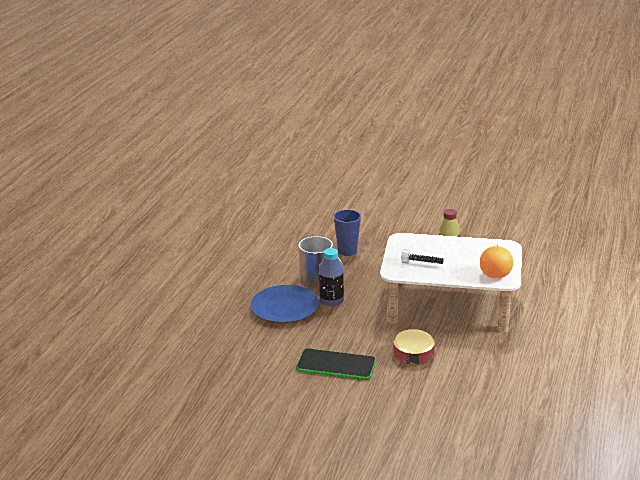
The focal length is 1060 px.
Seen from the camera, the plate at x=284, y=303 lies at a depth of 2.37 metres.
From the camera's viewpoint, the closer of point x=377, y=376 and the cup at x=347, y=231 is point x=377, y=376.
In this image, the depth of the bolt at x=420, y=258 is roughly 2.27 metres.
